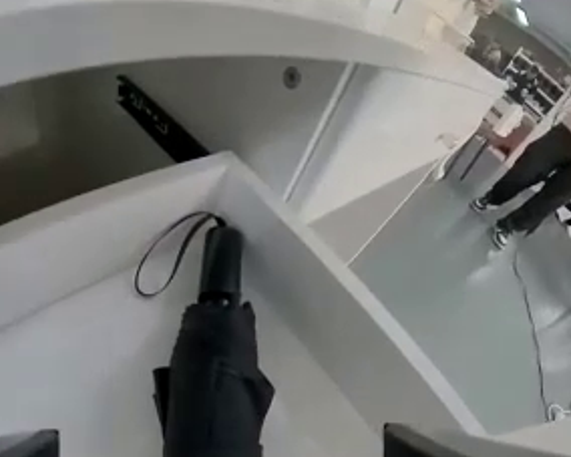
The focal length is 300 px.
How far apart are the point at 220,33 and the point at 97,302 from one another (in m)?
0.21

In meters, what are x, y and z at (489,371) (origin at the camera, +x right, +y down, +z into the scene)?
(1.002, 0.630, 1.240)

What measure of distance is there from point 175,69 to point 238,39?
0.796 ft

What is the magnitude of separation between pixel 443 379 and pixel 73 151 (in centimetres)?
64.0

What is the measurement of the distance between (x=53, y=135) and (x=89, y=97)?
0.11 metres

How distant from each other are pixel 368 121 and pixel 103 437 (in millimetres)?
287

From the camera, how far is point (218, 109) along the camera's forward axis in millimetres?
266

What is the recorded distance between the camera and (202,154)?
0.30 meters

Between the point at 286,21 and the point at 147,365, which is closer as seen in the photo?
the point at 286,21

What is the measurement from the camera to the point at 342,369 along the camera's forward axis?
0.699ft

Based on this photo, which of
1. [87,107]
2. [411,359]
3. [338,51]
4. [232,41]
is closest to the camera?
[232,41]

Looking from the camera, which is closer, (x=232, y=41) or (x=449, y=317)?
(x=232, y=41)

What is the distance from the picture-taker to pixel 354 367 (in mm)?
204

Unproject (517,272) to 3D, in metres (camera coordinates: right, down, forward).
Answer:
(1.620, 0.241, 1.891)

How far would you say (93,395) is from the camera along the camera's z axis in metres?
0.16

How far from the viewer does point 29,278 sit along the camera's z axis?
15.2cm

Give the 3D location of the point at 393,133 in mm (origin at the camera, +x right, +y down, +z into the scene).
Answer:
(100, -89, 284)

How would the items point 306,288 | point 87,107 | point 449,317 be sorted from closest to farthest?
point 306,288 → point 87,107 → point 449,317

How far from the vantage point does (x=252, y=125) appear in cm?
24.5

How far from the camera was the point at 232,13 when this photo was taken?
81 mm

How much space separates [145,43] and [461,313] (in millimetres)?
1692

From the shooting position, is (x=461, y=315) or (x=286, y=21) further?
(x=461, y=315)

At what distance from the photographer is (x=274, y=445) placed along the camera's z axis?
0.574ft
